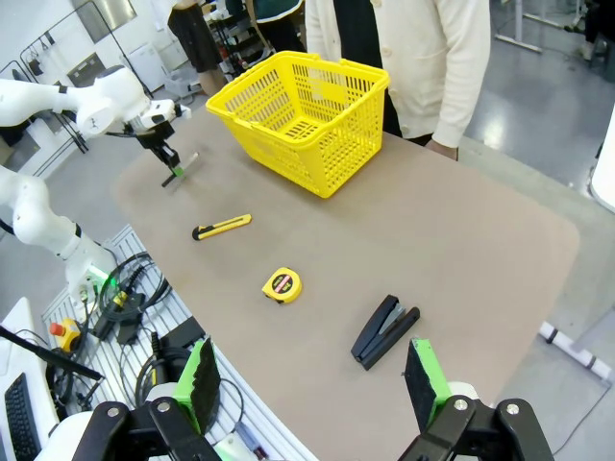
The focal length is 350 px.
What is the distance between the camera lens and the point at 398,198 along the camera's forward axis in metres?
0.669

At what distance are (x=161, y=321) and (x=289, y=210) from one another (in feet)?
1.488

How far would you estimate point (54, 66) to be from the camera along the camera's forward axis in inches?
116.00

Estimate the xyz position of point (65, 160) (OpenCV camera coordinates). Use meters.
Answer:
(-3.148, -1.007, 3.696)

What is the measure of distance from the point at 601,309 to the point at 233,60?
11.032ft

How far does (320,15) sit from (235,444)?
1.001 m

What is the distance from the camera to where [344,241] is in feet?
2.123

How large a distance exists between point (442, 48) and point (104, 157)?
3676 millimetres

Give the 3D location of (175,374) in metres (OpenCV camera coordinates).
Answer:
(-0.304, 0.312, 0.720)

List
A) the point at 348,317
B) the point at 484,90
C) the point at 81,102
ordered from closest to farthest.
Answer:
the point at 348,317 → the point at 81,102 → the point at 484,90

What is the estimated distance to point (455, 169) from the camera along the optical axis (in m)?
0.669

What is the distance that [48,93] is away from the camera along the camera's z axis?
1.936ft

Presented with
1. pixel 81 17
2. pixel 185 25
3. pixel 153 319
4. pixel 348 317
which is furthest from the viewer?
pixel 81 17

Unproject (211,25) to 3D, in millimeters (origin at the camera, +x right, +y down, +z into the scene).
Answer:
(-844, -1875, 2595)

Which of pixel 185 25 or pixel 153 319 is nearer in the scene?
pixel 153 319

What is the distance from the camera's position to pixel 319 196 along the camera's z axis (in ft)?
2.395

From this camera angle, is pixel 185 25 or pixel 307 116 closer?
pixel 307 116

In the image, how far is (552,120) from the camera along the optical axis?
1.868 meters

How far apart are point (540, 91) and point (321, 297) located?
2572 millimetres

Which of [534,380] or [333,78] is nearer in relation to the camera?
[333,78]

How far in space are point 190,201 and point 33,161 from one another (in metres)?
4.183

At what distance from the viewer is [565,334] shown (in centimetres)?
115.9

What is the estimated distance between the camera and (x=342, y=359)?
0.520 metres
